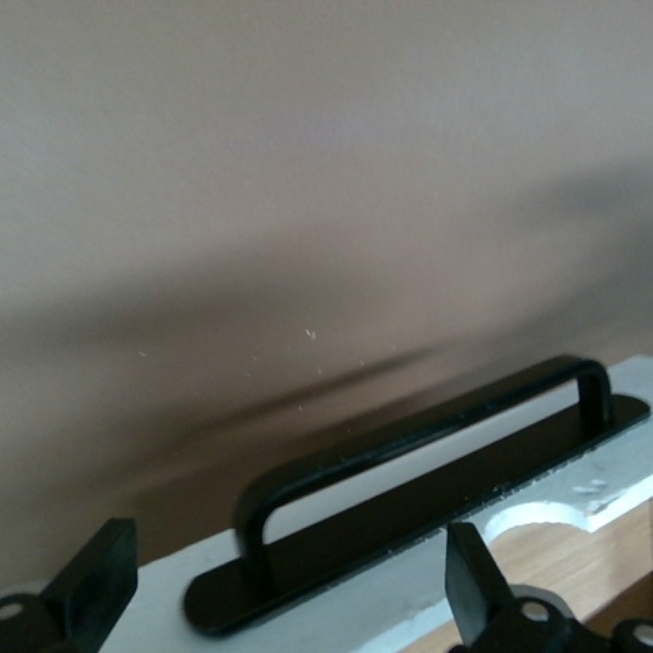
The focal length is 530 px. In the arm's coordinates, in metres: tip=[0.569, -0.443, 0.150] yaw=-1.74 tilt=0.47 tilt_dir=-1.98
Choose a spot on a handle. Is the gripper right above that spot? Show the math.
Handle: at (431, 449)
Spot straight below the gripper: (273, 505)
Gap right in the image ≈ 0.077 m
Gap up in the image ≈ -0.001 m
Image right, in the arm's axes = (cos(yaw), sin(yaw)) = (cos(-1.74), sin(-1.74)) = (-0.168, -0.986)
Image up, in the arm's axes = (-sin(yaw), cos(yaw)) = (0.986, -0.168)
Move = gap right · image right + gap up · image up = 0.077 · (-0.168, -0.986) + (-0.001) · (0.986, -0.168) = (-0.014, -0.076) m
Target = tip + move = (0.569, -0.443) + (-0.014, -0.076) = (0.555, -0.519) m
Length of the move = √((-0.014)² + (-0.076)²) = 0.077 m
Lined up (within 0.02 m)? 0.077 ≥ 0.02, so no
